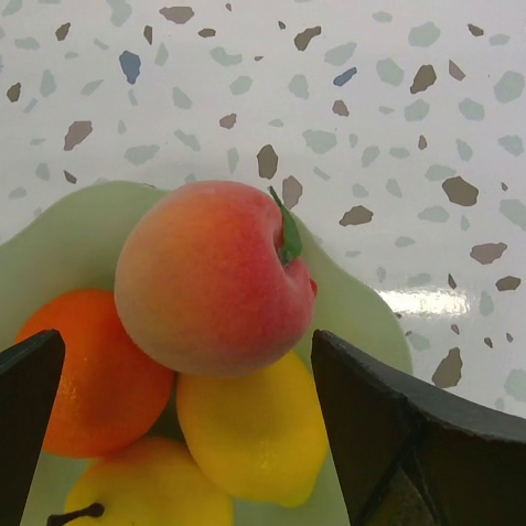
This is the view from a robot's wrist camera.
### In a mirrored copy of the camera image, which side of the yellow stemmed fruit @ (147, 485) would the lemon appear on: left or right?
left

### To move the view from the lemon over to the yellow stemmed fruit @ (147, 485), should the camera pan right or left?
left

